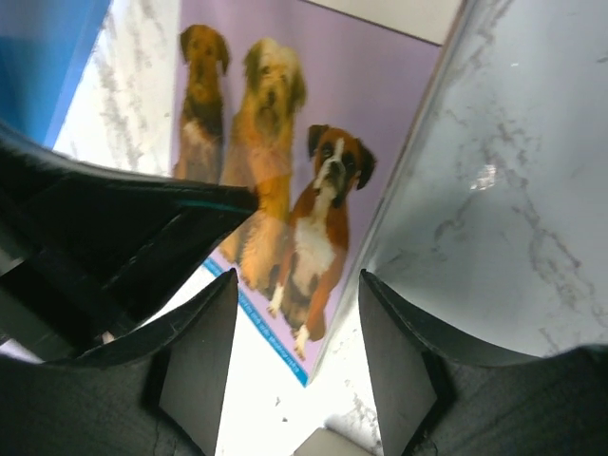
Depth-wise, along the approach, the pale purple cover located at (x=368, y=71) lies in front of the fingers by 5 cm.
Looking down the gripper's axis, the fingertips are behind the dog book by 6 cm.
